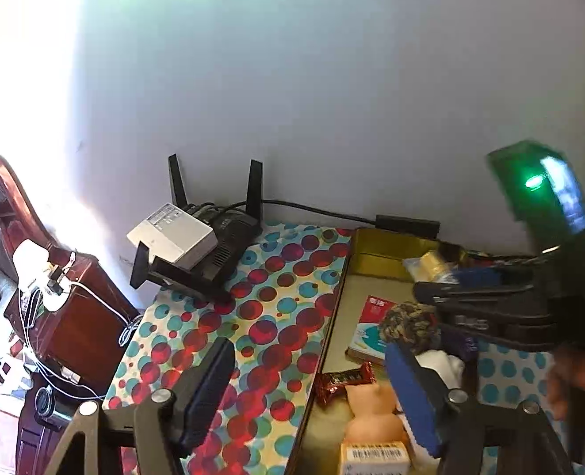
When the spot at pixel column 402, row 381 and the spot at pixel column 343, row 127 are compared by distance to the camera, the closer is the spot at pixel column 402, row 381.
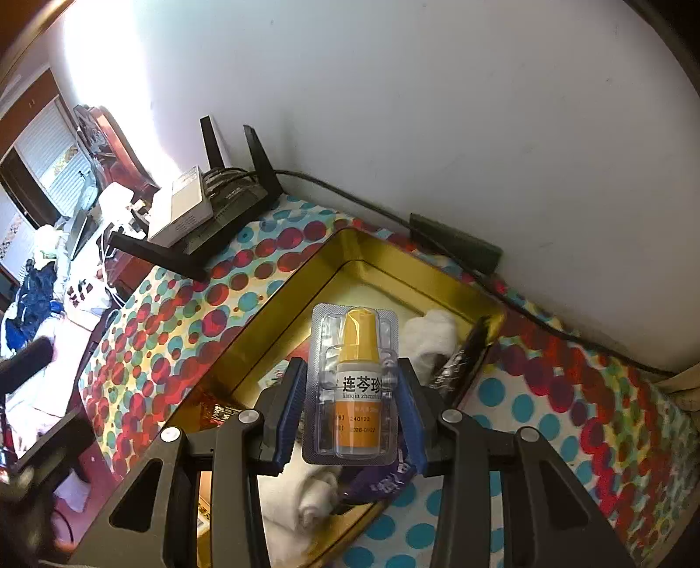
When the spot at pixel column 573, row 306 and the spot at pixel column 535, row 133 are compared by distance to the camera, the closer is the spot at pixel column 535, row 133.
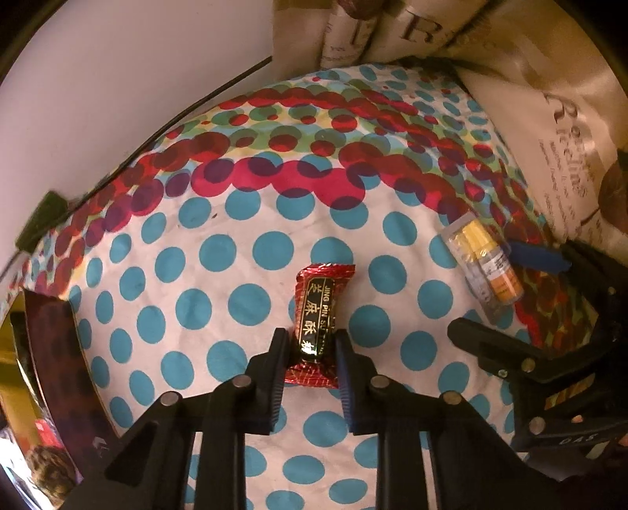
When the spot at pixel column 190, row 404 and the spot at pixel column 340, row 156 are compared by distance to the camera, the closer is the spot at pixel column 190, row 404.
